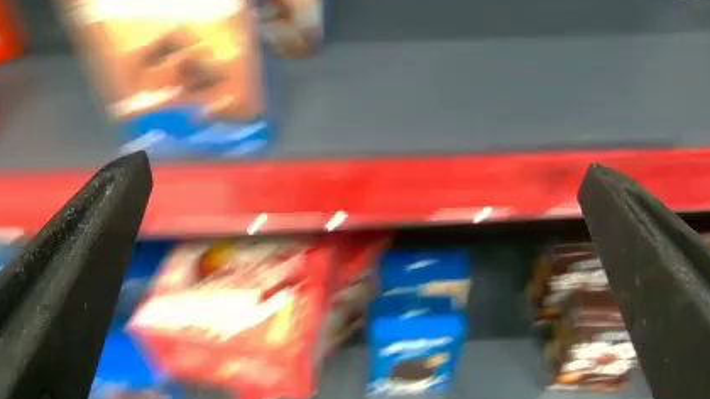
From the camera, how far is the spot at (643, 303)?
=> The spot at (643, 303) is at a depth of 4.1 in.
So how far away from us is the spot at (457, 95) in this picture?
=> Seen from the camera, the spot at (457, 95) lies at a depth of 15.1 in.
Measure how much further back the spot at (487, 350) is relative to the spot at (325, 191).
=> Behind the spot at (325, 191), at a greater camera distance, sits the spot at (487, 350), by 13.4 in.
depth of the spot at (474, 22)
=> Seen from the camera, the spot at (474, 22) lies at a depth of 17.5 in.
